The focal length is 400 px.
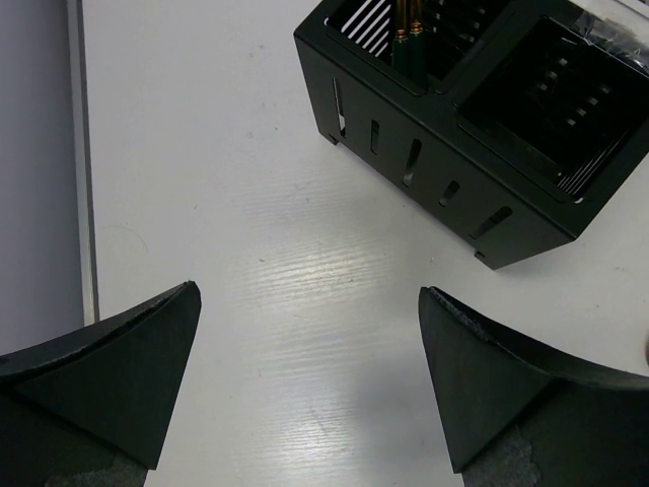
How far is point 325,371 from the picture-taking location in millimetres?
320

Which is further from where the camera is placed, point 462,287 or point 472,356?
point 462,287

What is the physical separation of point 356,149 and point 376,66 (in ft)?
0.334

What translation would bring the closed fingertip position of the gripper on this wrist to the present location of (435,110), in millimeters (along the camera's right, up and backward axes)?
(66, 90, -60)

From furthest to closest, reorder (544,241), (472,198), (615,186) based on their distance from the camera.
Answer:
1. (472,198)
2. (544,241)
3. (615,186)

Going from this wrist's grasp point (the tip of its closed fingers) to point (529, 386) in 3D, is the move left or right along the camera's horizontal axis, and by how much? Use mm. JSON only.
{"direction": "right", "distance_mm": 43}

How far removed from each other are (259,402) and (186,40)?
1.134 feet

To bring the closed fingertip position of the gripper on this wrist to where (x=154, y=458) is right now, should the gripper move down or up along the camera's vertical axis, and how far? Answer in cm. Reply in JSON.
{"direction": "down", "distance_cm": 4.4}

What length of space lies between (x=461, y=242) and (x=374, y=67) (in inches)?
6.57

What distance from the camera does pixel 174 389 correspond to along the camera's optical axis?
0.421 feet

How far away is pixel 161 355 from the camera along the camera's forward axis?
0.117 m

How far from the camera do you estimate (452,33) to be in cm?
27.1

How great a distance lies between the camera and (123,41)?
15.56 inches

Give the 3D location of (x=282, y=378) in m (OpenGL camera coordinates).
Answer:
(-0.033, -0.108, -0.323)

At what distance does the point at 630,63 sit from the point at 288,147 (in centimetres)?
24.3

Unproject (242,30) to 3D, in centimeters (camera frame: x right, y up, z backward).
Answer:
(-7.7, 20.8, -38.0)

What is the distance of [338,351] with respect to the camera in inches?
12.67

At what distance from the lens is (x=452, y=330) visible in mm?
113

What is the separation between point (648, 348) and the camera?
0.295 meters

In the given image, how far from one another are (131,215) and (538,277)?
1.166ft

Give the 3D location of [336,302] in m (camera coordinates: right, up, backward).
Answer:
(0.011, -0.047, -0.328)

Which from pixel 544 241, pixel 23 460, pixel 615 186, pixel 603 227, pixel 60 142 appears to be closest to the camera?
pixel 23 460

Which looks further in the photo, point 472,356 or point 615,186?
point 615,186

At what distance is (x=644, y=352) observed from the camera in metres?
0.295

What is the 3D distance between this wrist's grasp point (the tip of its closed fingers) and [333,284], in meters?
0.183

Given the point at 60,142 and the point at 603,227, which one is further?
the point at 60,142

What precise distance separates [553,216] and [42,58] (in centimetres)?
48.3
